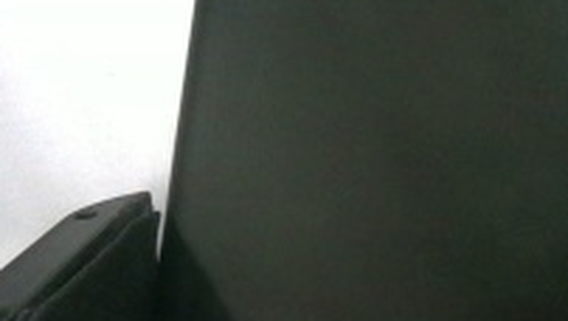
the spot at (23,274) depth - 6.9 centimetres.
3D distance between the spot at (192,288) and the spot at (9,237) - 3.8 centimetres.
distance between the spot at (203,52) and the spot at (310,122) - 2.0 centimetres.
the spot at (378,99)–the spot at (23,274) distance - 5.0 centimetres.
